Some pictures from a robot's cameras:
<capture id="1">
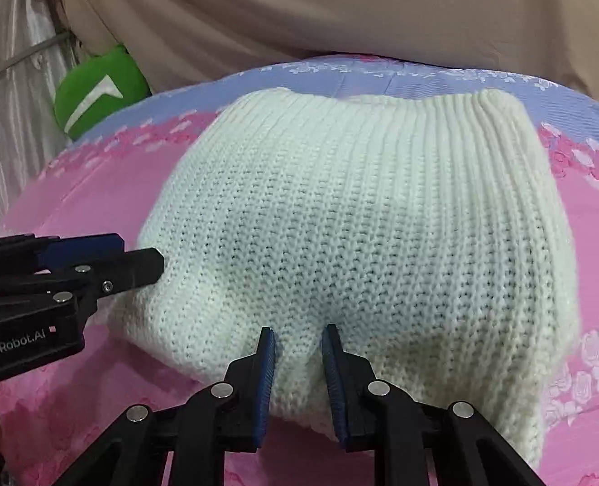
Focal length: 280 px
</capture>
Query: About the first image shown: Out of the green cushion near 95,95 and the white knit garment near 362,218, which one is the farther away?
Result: The green cushion
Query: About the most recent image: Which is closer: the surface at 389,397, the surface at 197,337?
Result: The surface at 389,397
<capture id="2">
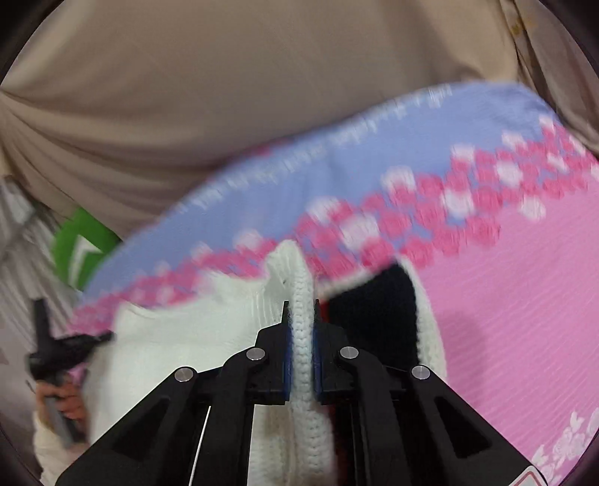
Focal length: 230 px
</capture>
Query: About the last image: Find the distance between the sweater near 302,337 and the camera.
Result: 3.8 in
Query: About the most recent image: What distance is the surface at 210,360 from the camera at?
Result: 6.9 in
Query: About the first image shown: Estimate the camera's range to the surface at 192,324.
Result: 4.6 in
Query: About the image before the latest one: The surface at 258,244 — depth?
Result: 4.8 in
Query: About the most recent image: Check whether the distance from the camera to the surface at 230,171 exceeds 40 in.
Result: No
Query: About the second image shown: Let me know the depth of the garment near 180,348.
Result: 7.8 in
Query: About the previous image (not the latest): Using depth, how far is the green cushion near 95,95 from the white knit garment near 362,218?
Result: 37.2 in
